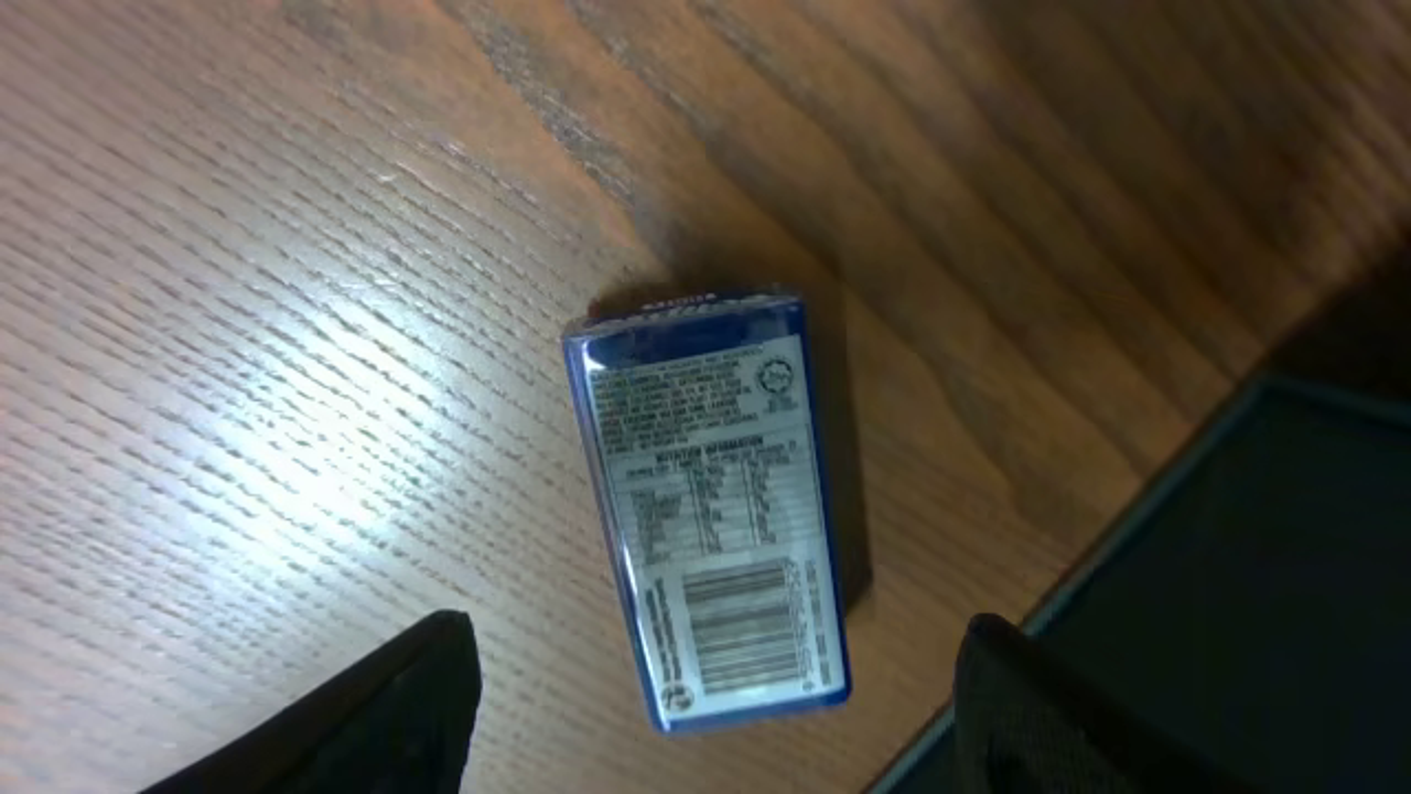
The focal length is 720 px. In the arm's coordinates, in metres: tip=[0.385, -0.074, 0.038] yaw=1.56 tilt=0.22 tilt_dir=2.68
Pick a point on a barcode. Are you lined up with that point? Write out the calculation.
Barcode: pixel (737, 596)
Where the gripper would land: (690, 559)
Offset right in the image ~ 0.008 m
Offset up in the image ~ -0.007 m
Image right, in the arm's axes = (cos(yaw), sin(yaw)) = (cos(1.56), sin(1.56)) = (0.011, 1.000)
Image up, in the arm's axes = (-sin(yaw), cos(yaw)) = (-1.000, 0.011)
Move = offset right * image right + offset up * image up = 0.008 * (0.011, 1.000) + (-0.007) * (-1.000, 0.011) = (0.007, 0.008) m
Target = tip + move = (0.385, -0.074) + (0.007, 0.008) = (0.392, -0.066) m
Distance to move = sqrt(0.007**2 + 0.008**2) = 0.011 m
Lined up (within 0.02 m)? 0.011 < 0.02, so yes
